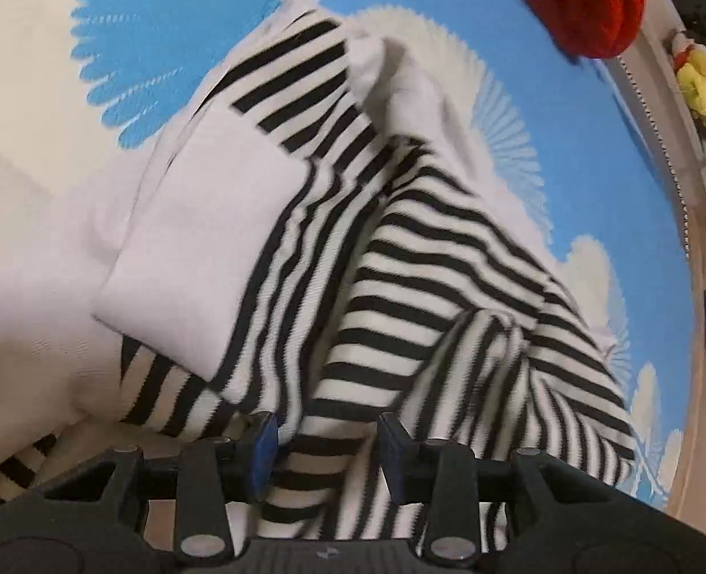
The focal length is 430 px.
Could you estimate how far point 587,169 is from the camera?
0.50 meters

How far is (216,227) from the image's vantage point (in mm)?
174

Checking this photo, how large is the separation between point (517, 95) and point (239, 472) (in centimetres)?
45.2

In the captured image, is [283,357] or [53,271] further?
[283,357]

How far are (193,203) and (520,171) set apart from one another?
310 mm

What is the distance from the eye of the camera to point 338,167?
0.21 metres

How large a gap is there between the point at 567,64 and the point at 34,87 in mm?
692

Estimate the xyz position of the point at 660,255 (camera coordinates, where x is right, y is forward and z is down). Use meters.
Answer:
(0.642, 0.715, -0.079)

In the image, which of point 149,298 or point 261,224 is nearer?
point 149,298

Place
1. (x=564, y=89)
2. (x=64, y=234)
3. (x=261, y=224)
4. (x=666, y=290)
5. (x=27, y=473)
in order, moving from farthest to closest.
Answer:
(x=666, y=290) > (x=564, y=89) > (x=261, y=224) > (x=64, y=234) > (x=27, y=473)

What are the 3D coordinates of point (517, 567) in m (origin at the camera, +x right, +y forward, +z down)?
(0.026, 0.050, 0.042)

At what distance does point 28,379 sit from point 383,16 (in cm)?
33.5

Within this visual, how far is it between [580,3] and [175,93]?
58.6cm

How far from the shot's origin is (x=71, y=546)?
4.7 centimetres

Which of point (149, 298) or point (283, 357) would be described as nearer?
point (149, 298)

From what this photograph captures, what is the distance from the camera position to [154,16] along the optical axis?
0.17 m

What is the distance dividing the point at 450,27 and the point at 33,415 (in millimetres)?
435

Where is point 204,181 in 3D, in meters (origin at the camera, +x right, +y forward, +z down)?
(-0.065, 0.174, -0.047)

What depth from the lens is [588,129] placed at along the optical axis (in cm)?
53.6

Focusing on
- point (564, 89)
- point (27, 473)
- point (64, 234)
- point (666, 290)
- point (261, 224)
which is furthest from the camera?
point (666, 290)

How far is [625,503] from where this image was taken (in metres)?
0.06

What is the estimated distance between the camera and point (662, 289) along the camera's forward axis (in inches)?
27.18

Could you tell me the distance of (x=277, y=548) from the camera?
0.186 ft
